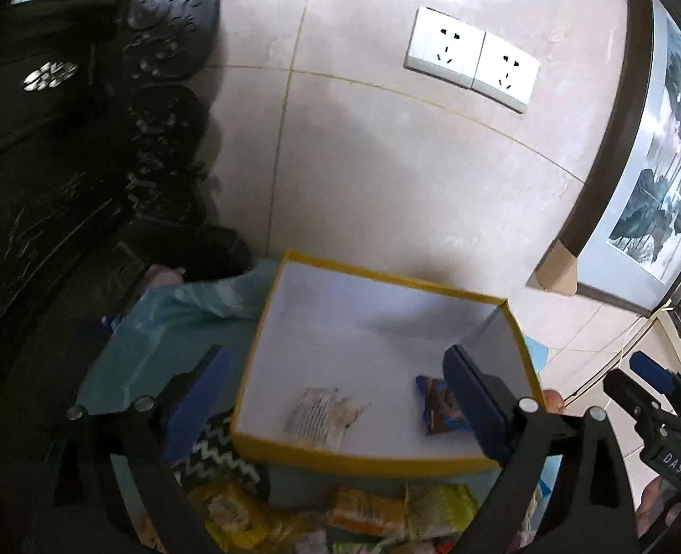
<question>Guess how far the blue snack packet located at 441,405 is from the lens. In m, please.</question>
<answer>Around 0.322m</answer>
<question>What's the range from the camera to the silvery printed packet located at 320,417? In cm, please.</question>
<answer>Around 26.9cm</answer>
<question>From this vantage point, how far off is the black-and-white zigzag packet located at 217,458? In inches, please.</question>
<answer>Around 9.3in</answer>
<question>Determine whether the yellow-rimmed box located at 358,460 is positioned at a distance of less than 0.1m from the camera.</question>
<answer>No</answer>
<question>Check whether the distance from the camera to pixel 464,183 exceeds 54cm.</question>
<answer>No</answer>
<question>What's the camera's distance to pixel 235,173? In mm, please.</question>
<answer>Around 360mm</answer>
